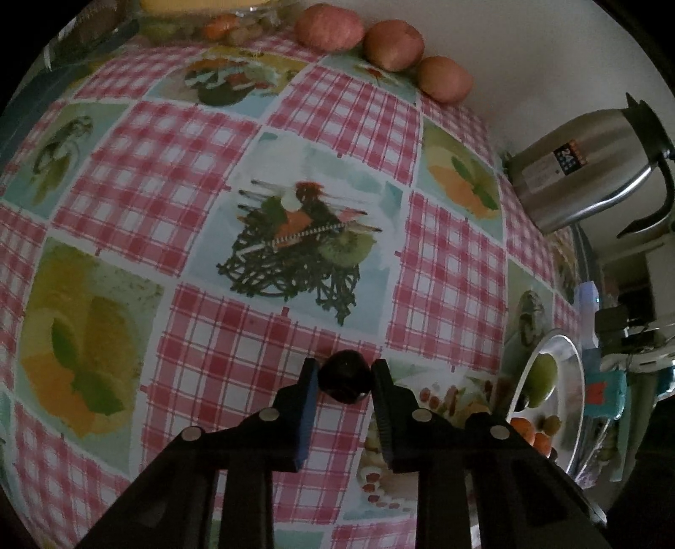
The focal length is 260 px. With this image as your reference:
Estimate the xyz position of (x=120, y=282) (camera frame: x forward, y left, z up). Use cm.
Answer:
(10.4, 12.2, 0.8)

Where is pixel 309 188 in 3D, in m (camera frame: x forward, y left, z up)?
(0.156, 0.021, 0.070)

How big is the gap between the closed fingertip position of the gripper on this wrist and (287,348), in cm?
2.9

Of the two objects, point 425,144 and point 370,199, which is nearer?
point 370,199

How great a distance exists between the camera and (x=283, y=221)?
0.478ft

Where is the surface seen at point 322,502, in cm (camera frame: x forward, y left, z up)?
(12.0, 1.2, -12.3)

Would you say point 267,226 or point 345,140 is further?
point 345,140

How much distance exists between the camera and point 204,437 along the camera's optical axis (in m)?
0.066

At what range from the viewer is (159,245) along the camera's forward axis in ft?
0.382

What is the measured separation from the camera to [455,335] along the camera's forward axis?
0.578ft

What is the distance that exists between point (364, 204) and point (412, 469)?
0.155 meters

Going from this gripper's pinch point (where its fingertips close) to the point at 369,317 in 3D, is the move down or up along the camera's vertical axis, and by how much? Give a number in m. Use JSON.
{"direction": "up", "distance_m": 0.023}

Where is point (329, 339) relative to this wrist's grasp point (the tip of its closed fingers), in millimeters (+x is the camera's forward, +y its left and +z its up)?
(12, 7, 11)

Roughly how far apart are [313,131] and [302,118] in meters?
0.016

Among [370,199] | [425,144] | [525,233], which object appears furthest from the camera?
[525,233]

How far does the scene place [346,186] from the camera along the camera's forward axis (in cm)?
16.6

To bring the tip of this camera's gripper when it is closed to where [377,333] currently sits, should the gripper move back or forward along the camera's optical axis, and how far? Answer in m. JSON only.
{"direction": "forward", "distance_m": 0.023}

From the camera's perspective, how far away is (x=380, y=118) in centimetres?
19.2

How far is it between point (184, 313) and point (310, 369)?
72 mm

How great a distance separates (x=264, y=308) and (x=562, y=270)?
16.03 inches

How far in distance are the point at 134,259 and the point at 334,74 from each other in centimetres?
24.5

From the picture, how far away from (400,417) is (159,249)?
144mm

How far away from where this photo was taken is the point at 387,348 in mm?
154

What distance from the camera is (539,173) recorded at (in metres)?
0.228

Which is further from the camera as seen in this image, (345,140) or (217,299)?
(345,140)

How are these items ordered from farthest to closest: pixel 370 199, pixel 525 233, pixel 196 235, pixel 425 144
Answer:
pixel 525 233 > pixel 425 144 > pixel 370 199 > pixel 196 235

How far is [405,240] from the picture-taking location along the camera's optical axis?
0.572ft
